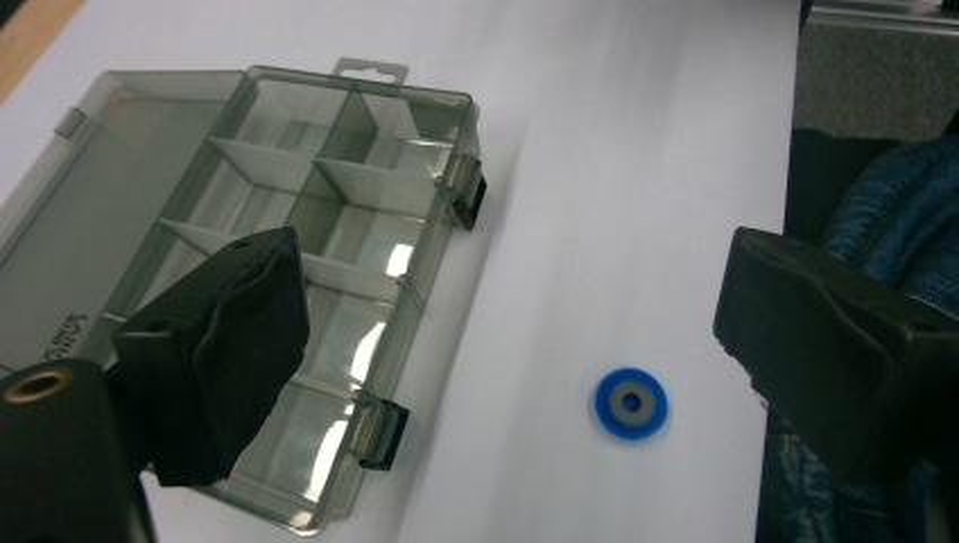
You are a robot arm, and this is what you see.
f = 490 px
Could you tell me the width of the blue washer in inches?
Roughly 1.1 inches.
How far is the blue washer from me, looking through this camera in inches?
Roughly 8.1 inches.
